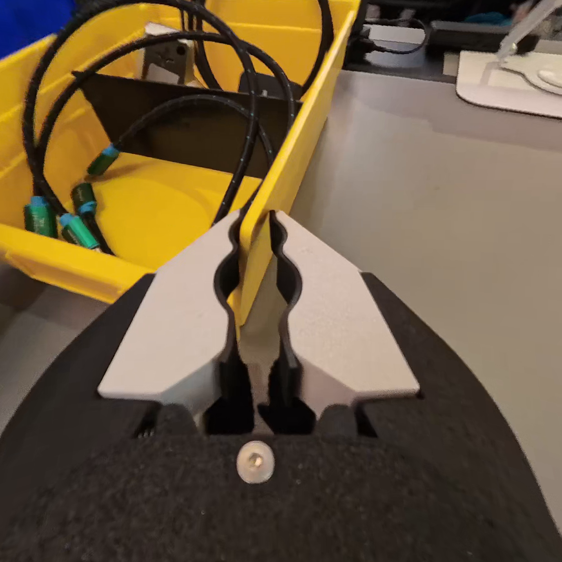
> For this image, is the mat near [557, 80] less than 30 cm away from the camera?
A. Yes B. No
B
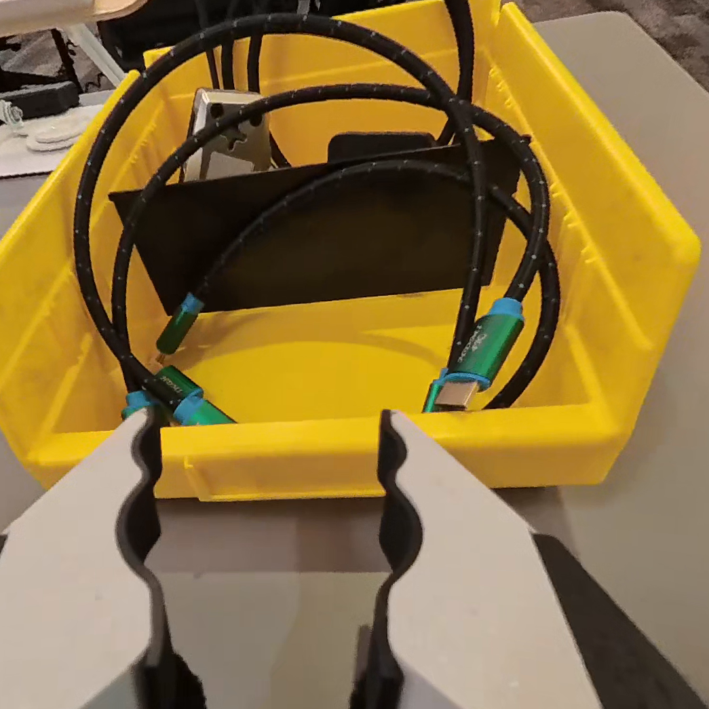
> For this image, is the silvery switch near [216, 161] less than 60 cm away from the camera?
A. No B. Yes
B
